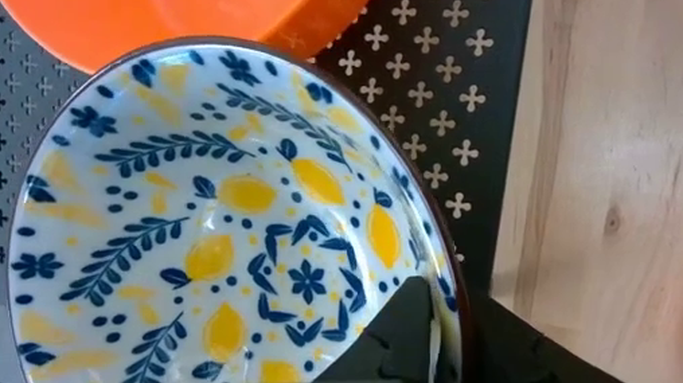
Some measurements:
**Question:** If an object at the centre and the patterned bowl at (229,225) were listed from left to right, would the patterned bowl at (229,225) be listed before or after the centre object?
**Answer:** before

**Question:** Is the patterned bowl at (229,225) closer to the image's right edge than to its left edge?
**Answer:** no

